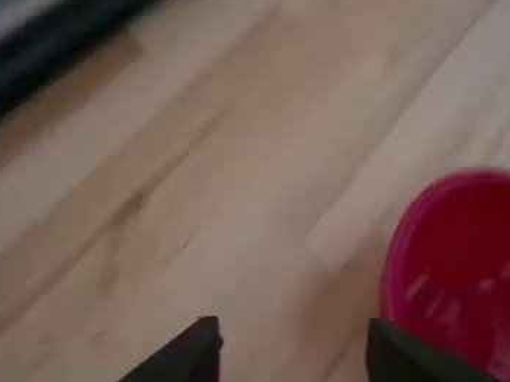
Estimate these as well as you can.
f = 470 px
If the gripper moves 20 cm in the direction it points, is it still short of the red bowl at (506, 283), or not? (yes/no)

No.

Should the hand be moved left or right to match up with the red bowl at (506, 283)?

Right.

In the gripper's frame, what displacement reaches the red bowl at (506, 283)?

Right by 10.3 cm / down by 3.0 cm / forward by 10.4 cm.

